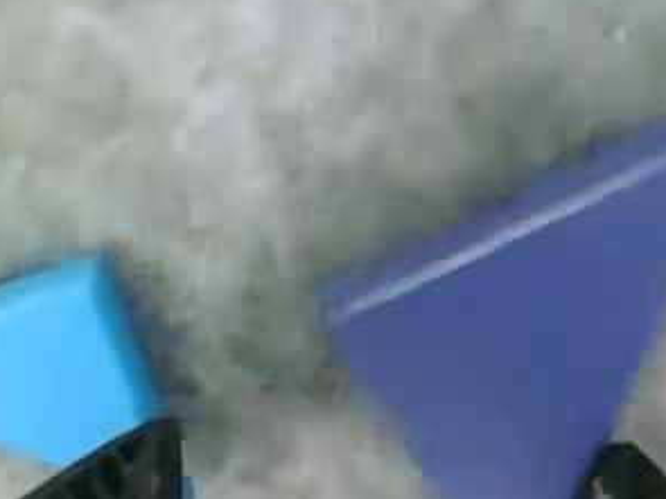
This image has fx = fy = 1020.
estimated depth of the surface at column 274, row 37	10.9cm
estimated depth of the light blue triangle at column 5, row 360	11.8cm
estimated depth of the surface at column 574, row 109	11.3cm
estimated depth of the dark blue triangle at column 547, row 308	11.3cm
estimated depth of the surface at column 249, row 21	10.8cm
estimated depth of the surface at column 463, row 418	12.0cm
